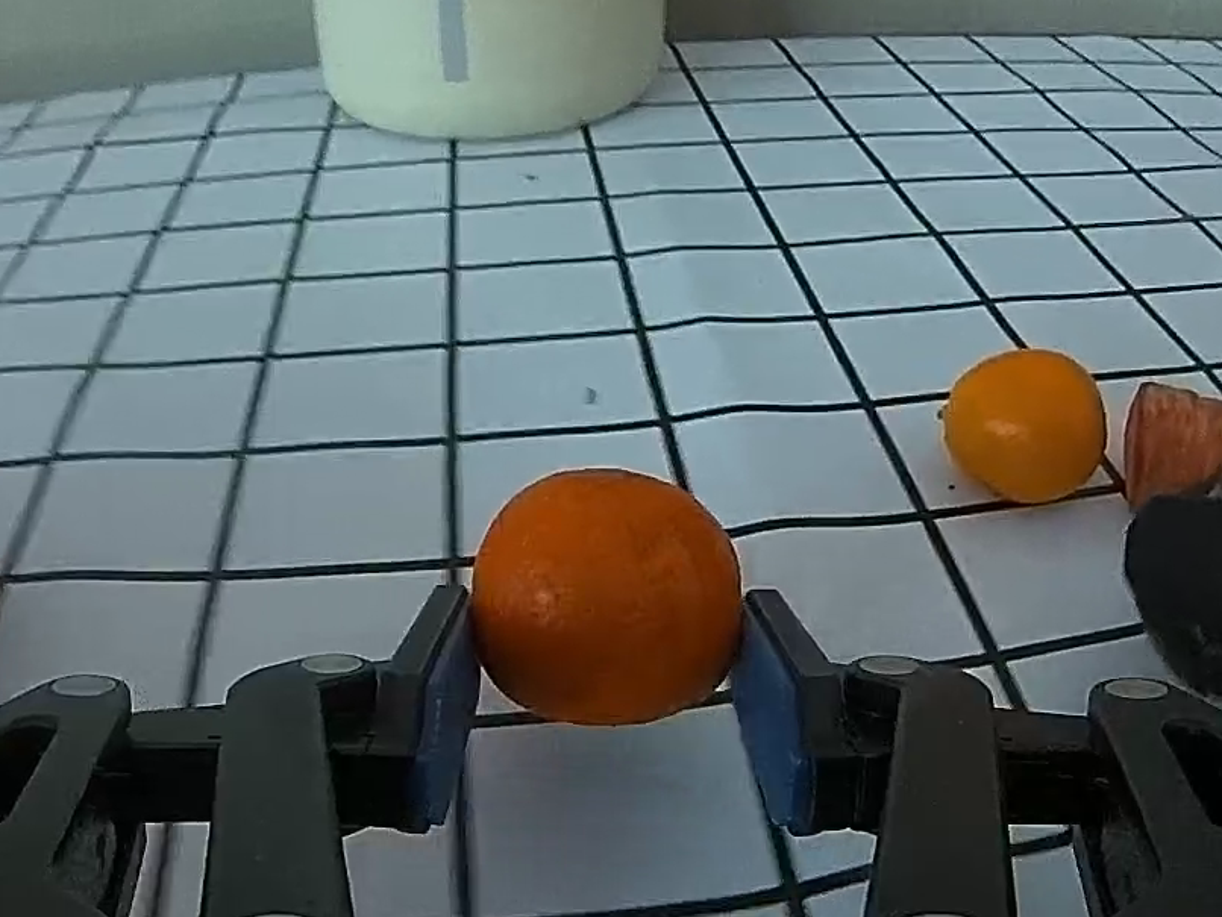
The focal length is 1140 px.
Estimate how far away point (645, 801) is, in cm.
16.5
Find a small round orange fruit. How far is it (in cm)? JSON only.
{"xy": [605, 579], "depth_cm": 13.3}
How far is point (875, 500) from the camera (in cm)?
22.5
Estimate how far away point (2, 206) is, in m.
0.36
